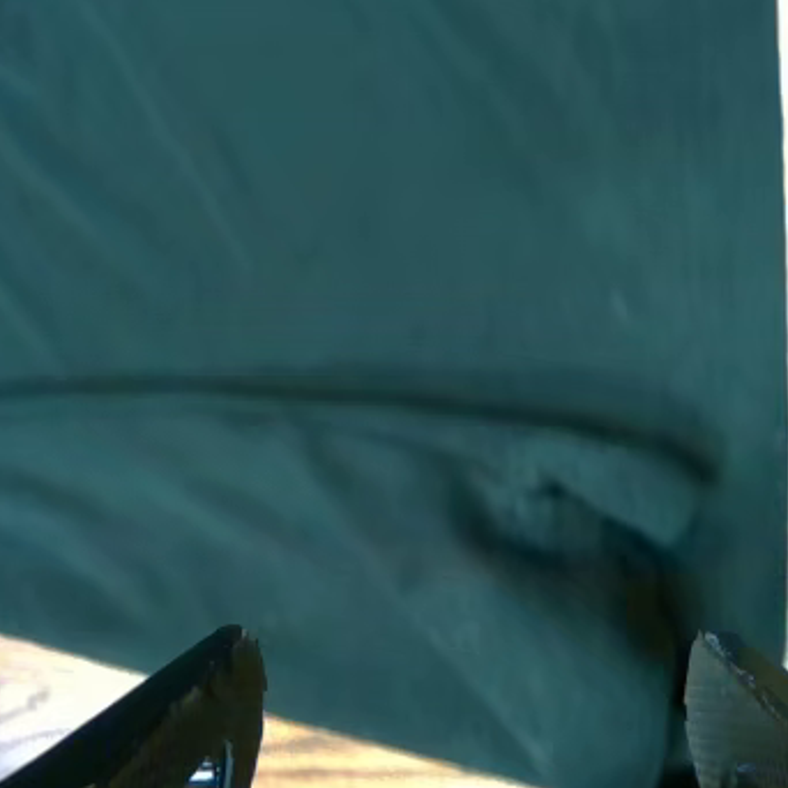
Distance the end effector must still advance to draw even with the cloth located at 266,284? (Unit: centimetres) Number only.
17.0
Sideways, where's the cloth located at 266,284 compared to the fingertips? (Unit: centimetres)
7.0 left
